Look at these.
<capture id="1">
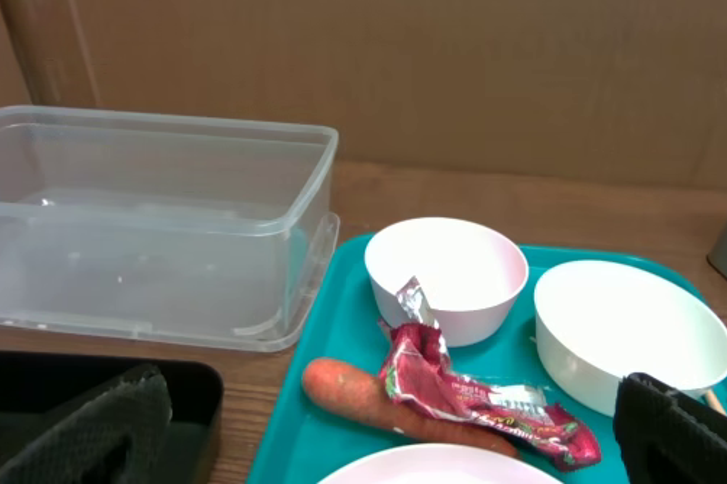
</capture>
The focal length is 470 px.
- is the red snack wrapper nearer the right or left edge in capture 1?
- right
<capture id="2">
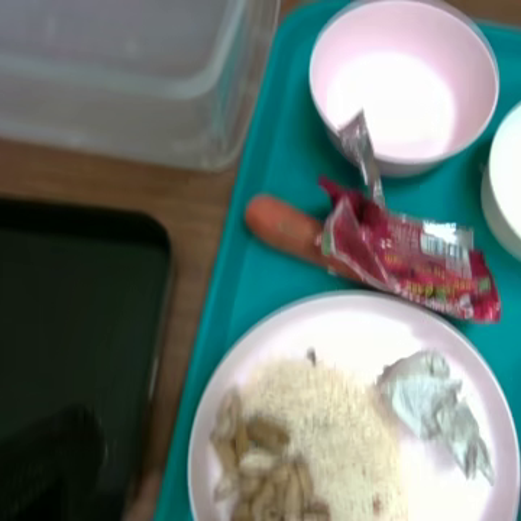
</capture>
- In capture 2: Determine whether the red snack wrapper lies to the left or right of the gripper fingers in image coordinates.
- right
